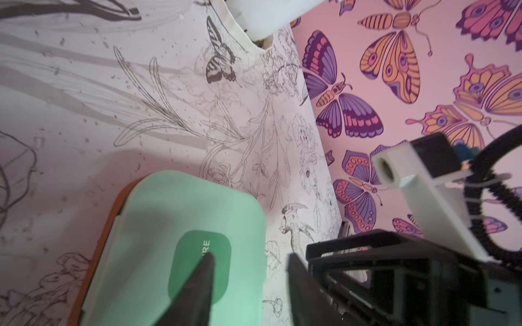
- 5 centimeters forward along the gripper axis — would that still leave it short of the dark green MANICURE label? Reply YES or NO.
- NO
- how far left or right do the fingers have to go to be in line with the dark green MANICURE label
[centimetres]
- Left by 3.7 centimeters
